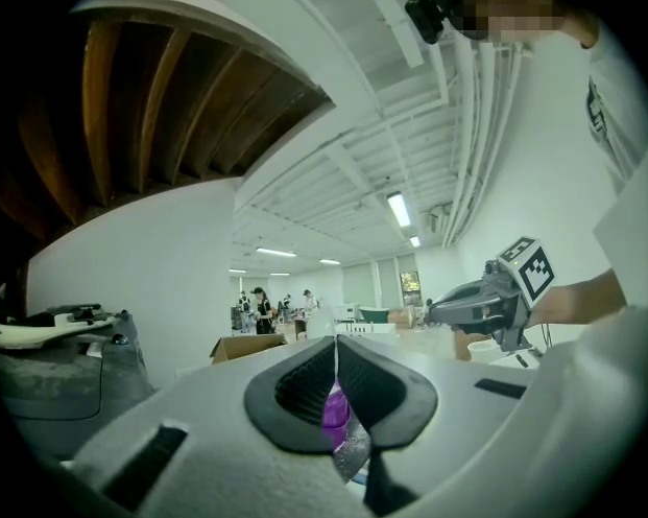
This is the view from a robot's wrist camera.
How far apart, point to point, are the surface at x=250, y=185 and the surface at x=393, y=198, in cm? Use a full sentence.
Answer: In the real scene, the surface at x=250, y=185 and the surface at x=393, y=198 are separated by 172.3 centimeters, point to point.
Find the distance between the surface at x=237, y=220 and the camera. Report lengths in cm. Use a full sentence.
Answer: Along the camera's viewing axis, the surface at x=237, y=220 is 275.6 centimeters out.
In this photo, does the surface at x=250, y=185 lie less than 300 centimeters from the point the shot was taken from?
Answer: Yes.
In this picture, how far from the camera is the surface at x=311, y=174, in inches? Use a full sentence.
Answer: From the lens, the surface at x=311, y=174 is about 72.9 inches away.
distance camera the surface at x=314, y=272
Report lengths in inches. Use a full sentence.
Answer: The estimated depth of the surface at x=314, y=272 from the camera is 235.8 inches.
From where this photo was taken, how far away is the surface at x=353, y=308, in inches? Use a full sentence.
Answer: The surface at x=353, y=308 appears at a camera distance of 213.1 inches.
